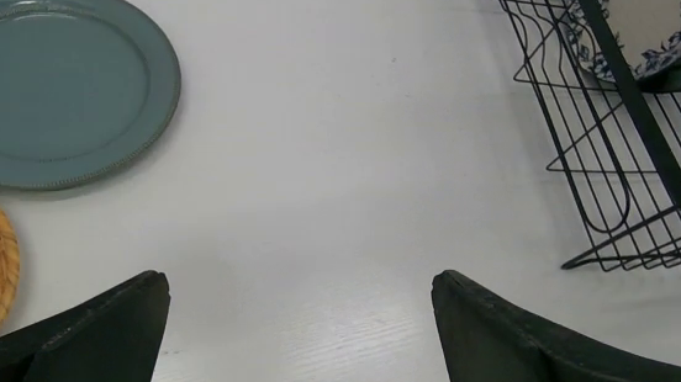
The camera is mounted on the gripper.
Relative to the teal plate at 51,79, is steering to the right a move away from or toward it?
Away from.
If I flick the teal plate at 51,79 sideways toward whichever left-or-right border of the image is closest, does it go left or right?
Left.
